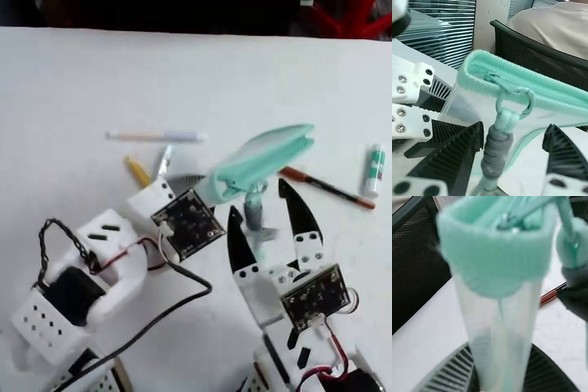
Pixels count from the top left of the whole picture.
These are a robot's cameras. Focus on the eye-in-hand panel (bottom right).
1. how far away is the spot at pixel <549, 309> from the camera in this shot
32.5 cm
2. What's the z-distance of the spot at pixel <408, 373> from the camera?
39.7 cm
3. How far away does the spot at pixel <564, 362> sit from the point where this was shot?
26.4 cm
